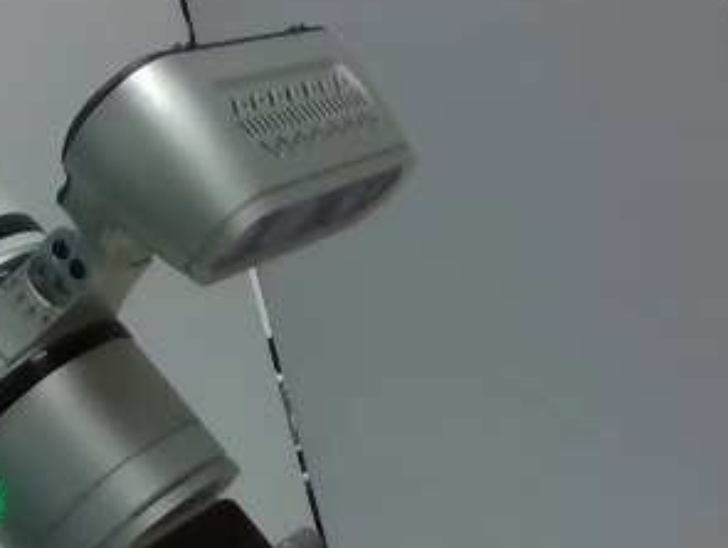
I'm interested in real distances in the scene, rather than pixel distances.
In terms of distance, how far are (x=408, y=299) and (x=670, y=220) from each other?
0.653ft

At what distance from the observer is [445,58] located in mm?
815

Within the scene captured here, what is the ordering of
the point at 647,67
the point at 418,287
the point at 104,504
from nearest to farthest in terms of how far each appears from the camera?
the point at 104,504 < the point at 647,67 < the point at 418,287

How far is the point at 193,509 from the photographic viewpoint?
363 millimetres

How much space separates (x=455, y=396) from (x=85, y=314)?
1.663 ft

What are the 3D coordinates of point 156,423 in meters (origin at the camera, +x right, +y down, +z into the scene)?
(-0.051, 0.037, 0.364)

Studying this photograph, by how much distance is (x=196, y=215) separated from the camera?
342mm

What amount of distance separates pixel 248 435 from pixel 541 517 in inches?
9.17

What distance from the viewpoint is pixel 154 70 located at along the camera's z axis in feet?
1.146

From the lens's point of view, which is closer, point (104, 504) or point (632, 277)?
point (104, 504)

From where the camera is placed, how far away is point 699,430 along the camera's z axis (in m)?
0.719

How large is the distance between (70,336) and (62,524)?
4.7cm

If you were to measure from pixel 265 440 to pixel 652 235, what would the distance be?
0.345 meters

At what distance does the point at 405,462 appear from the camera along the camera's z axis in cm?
90.2

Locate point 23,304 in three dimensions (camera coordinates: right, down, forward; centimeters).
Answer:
(-8.3, 0.7, 35.9)

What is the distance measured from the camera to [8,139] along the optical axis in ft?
3.026

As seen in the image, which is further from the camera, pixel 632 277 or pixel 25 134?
pixel 25 134

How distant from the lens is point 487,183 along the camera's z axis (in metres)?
0.805

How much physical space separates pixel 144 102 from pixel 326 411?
0.621 m

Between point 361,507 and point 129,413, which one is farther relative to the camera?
point 361,507

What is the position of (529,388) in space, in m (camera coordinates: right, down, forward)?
(0.088, 0.061, 0.805)

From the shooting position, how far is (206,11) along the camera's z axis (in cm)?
98.6

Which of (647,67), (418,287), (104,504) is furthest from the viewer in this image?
(418,287)
